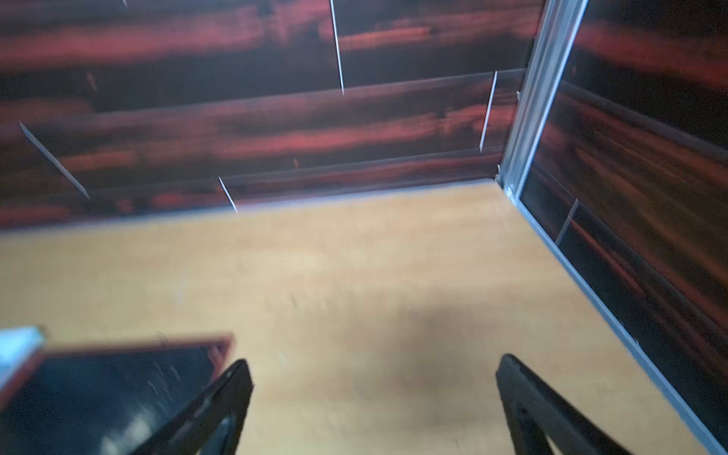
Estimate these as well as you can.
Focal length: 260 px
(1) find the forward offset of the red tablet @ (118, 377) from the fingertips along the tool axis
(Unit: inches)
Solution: 3.8
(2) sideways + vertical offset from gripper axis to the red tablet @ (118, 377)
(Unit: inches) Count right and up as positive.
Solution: (-9.5, -5.7)
